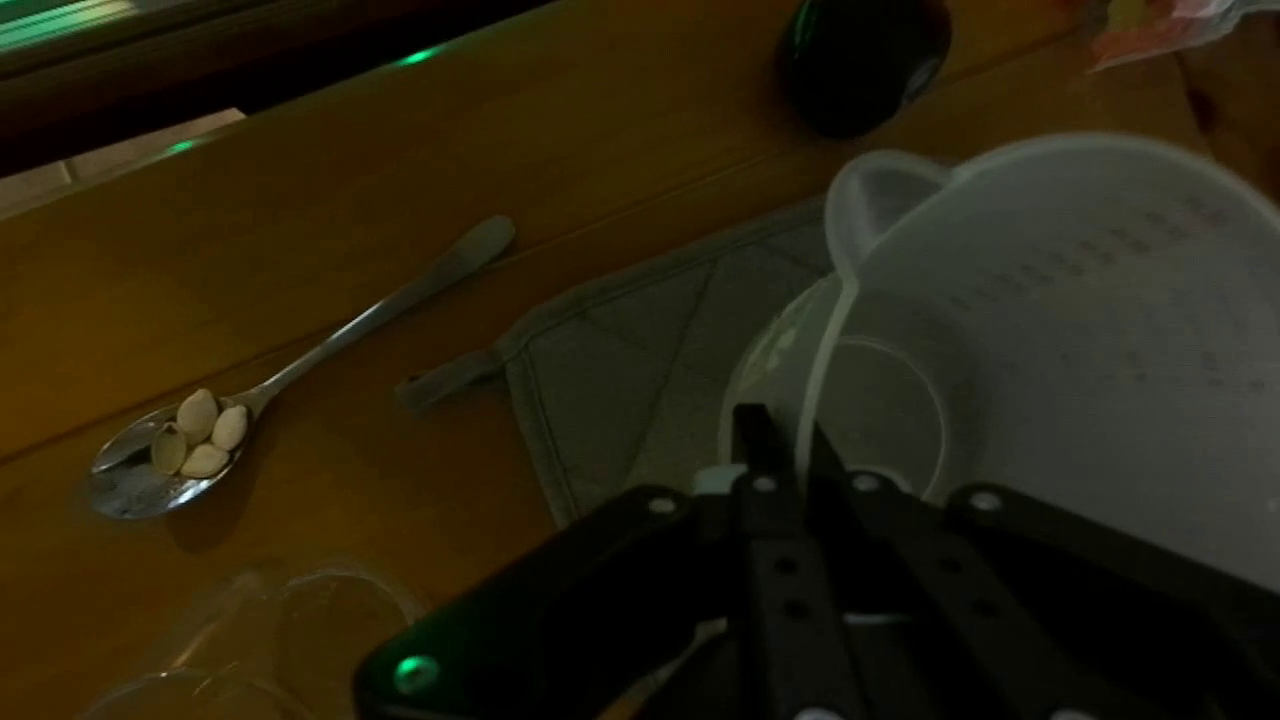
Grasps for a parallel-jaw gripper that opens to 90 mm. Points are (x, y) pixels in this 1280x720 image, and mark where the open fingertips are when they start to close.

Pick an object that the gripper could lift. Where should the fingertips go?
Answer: [[98, 380], [266, 516]]

